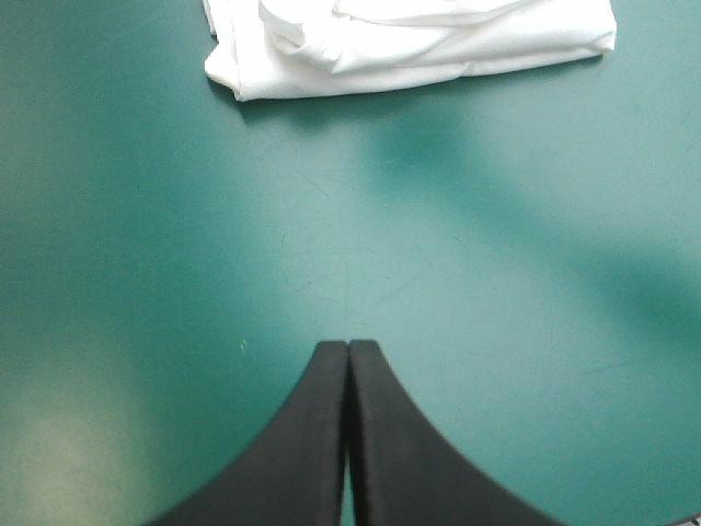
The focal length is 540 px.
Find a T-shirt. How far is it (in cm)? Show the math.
Location: (415, 45)
Edge pixels: (213, 50), (612, 50)
Size in the image = 612 - 213 = 399 px
Real size ~ 27.9 cm
Distance = focal length * real size / size in the image = 540 * 27.9 / 399 = 37.8 cm
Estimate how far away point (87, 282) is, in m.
0.323
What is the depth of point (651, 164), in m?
0.372
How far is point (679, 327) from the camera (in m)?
0.344
